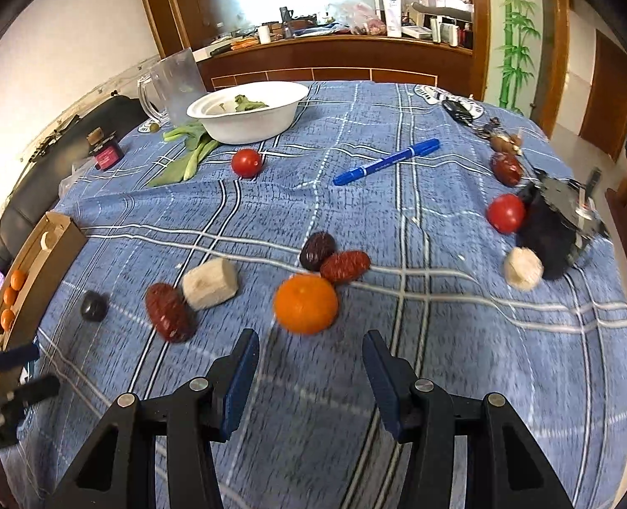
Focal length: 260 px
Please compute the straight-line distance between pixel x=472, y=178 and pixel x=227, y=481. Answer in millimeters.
Approx. 291 mm

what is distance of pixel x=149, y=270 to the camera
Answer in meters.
Approx. 0.183 m

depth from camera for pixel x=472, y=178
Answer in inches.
Approx. 7.8 in

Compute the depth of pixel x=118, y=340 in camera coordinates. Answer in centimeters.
Approx. 14.6 cm

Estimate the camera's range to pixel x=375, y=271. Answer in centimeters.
Approx. 15.8 cm

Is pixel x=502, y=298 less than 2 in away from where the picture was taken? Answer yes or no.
No

